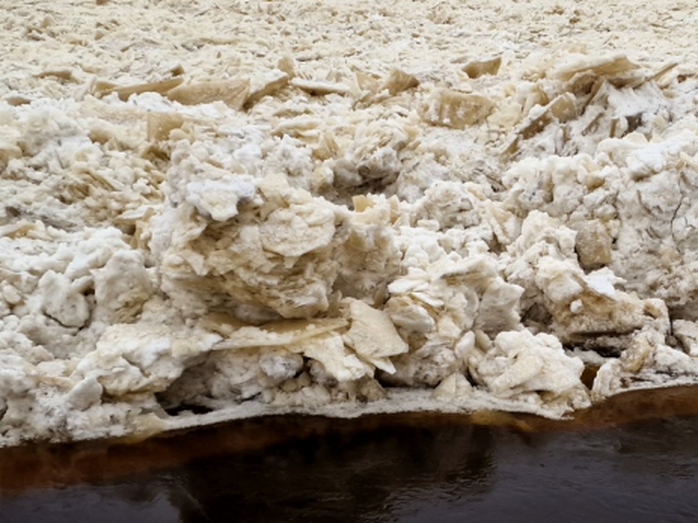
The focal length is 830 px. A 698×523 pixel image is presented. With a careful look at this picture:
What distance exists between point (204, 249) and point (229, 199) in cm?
54

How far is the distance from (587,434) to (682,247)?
9.21ft

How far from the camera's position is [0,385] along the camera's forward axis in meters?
7.02

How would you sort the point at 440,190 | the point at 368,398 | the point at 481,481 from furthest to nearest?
the point at 440,190
the point at 368,398
the point at 481,481

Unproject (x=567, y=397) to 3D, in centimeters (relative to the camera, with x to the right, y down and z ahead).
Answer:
(199, 123, 725)

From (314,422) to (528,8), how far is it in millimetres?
14983

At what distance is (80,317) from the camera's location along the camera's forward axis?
7779 mm

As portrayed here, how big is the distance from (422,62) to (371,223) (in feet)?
21.6

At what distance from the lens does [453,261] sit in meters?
7.81

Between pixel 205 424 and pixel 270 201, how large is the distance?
78.3 inches

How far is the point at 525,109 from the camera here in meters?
10.5

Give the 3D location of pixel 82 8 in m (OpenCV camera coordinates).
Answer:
(-5.01, -4.85, 17.26)

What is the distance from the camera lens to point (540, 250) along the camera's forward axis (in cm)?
828

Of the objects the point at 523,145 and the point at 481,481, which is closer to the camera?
the point at 481,481

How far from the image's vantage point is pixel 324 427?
715 cm

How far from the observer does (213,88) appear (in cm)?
1138

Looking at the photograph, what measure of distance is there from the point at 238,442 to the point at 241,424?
31 cm

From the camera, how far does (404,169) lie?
989 cm

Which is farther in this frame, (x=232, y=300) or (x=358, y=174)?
(x=358, y=174)

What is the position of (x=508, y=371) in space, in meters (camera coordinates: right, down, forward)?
(1.49, 1.01, 7.44)

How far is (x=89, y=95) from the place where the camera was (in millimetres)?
11377

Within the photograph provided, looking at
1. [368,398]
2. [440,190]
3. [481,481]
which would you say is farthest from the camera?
[440,190]
